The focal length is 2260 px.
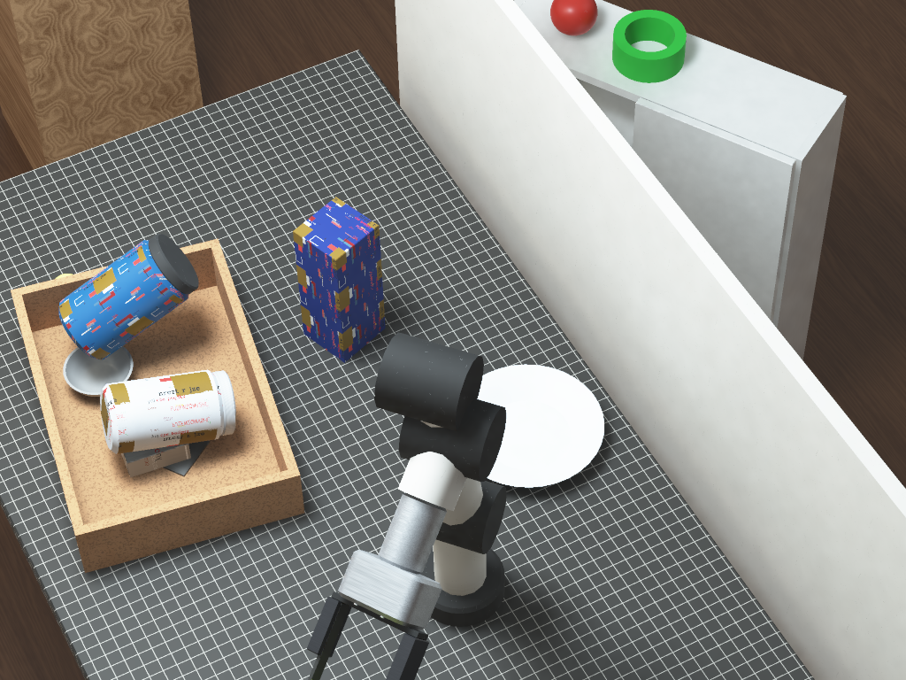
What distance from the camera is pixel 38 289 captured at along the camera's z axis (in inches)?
108.04

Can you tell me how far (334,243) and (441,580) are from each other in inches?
16.57

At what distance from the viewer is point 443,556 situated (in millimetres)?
2454

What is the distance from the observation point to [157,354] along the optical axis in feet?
9.09

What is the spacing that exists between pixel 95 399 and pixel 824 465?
893 millimetres

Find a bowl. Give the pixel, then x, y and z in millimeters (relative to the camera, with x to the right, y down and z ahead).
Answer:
(96, 371), at (-434, 38, 2750)

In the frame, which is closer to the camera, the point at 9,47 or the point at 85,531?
the point at 85,531

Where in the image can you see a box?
(340, 279)

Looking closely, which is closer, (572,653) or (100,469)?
(572,653)

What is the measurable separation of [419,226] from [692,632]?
686mm

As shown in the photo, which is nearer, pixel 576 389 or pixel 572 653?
pixel 572 653

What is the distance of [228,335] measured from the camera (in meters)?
2.79

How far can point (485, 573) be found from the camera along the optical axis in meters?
2.51

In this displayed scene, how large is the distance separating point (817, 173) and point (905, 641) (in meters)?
1.20

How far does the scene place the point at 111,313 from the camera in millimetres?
2662

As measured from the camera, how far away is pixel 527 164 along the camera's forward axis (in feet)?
9.39

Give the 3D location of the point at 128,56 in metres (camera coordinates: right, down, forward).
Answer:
(-0.574, -0.502, 3.993)

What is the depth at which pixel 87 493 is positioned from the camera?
8.658 feet

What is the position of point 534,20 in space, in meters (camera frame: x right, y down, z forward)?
(0.127, -0.495, 3.506)
